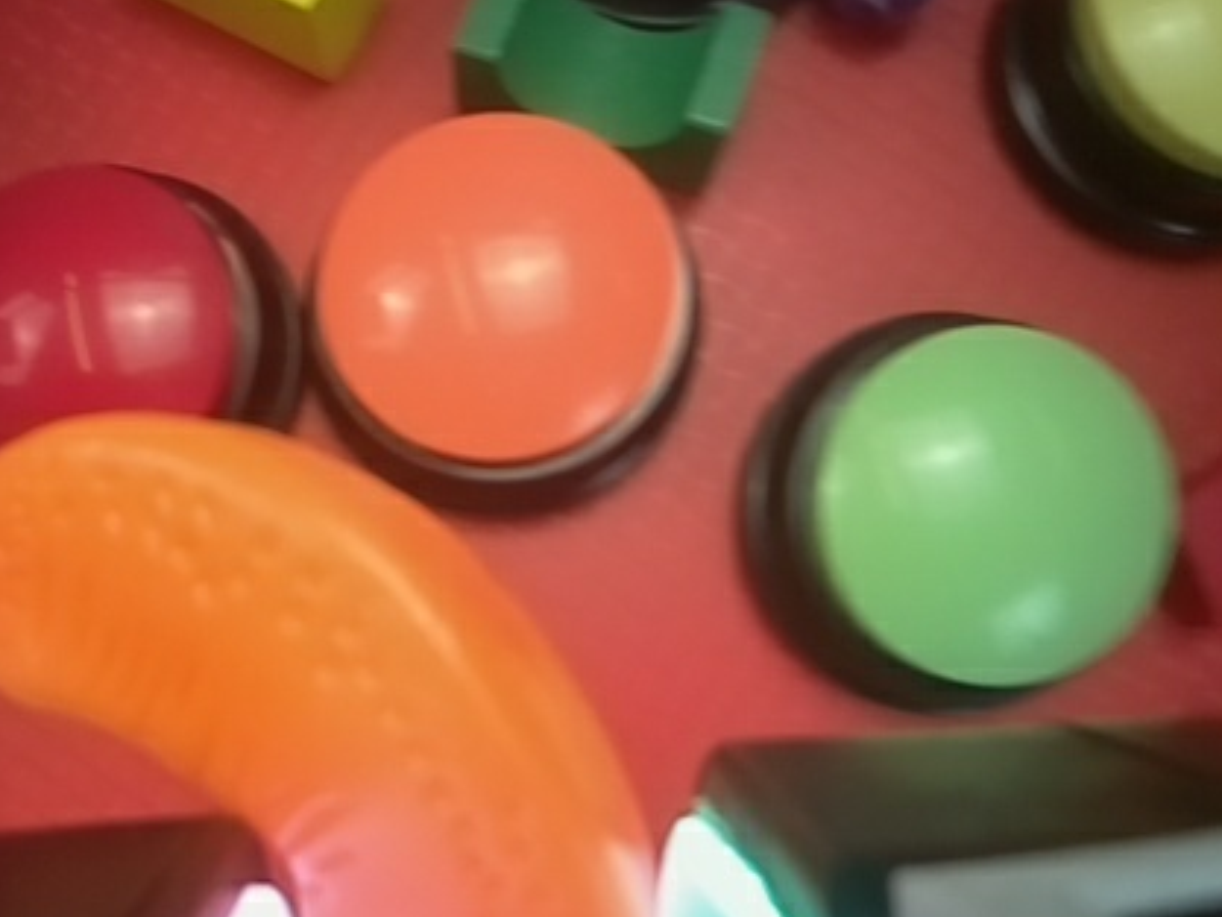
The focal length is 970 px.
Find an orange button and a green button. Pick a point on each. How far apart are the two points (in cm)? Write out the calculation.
Orange button: at (508, 270), depth: about 18.3 cm
Green button: at (994, 470), depth: about 18.1 cm
Gap in the image plane: about 10.0 cm
Depth gap = 18.3 - 18.1 = 0.2 cm
Distance = sqrt(gap in the image plane^2 + depth gap^2) = sqrt(10.0^2 + 0.2^2) = 10.0 cm
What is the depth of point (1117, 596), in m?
0.181
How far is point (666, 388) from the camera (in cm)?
19.0
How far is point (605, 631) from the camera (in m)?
0.212
